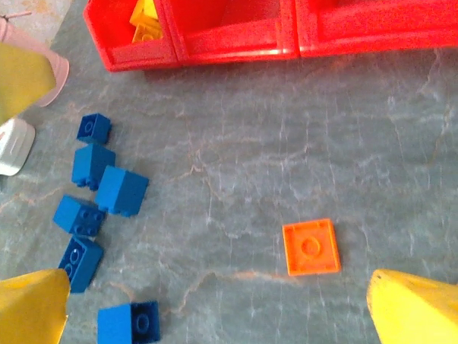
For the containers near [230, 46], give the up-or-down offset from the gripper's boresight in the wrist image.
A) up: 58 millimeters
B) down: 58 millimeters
A
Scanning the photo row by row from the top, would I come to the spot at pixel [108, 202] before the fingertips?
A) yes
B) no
A
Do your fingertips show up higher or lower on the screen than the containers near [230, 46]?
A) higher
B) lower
B
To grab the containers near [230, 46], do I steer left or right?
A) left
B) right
B
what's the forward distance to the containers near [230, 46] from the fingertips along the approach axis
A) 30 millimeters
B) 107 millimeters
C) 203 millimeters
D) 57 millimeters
C
